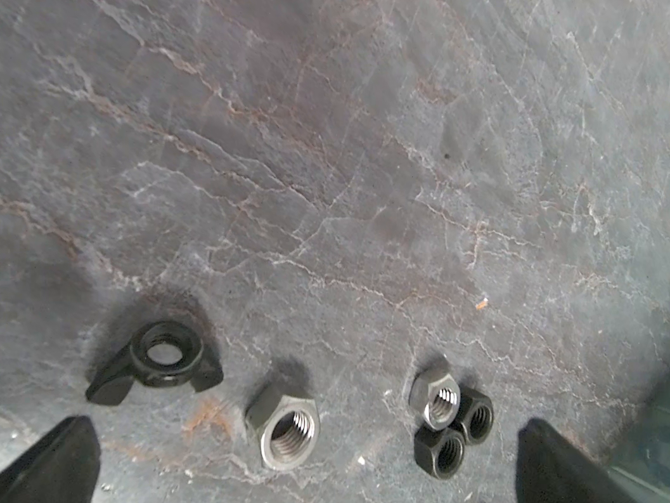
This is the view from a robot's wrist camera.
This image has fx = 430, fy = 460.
Q: Which way do you tap the small silver nut at column 283, row 414, left or right in this view, to close the gap between it and the black nut at column 439, row 448?
A: right
Q: Should a person facing the camera turn right to look at the black nut at column 439, row 448?
A: no
